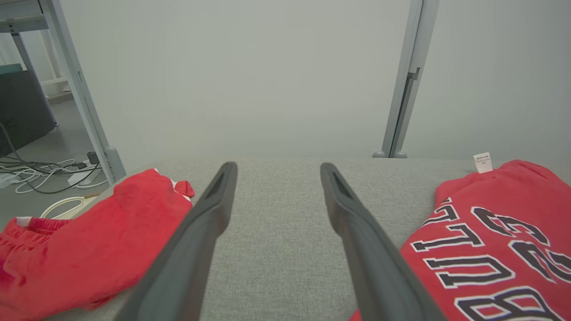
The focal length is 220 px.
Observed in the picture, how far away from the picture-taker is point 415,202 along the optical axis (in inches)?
11.55

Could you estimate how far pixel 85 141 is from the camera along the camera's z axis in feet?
4.552

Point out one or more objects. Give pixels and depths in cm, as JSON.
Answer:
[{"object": "jersey", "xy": [490, 214], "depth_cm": 22.8}]

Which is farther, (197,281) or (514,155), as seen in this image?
(514,155)

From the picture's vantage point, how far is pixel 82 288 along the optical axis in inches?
6.75

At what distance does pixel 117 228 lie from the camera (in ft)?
0.743

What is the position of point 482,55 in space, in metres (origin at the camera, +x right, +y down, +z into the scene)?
(0.533, -0.273, 0.564)

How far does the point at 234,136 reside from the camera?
726 mm

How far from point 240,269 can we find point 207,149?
23.74 inches

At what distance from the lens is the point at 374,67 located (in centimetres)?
60.2

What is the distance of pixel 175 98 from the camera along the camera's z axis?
677 mm

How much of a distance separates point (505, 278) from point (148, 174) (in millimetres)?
361

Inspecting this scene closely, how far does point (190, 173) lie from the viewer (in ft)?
1.286

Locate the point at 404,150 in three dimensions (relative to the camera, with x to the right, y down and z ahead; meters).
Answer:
(0.390, -0.018, 0.711)

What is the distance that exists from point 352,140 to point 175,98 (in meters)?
0.578

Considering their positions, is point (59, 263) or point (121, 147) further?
point (121, 147)

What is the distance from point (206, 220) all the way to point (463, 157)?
2.897 ft

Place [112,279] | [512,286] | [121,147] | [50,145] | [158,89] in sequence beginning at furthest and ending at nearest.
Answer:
1. [50,145]
2. [121,147]
3. [158,89]
4. [112,279]
5. [512,286]
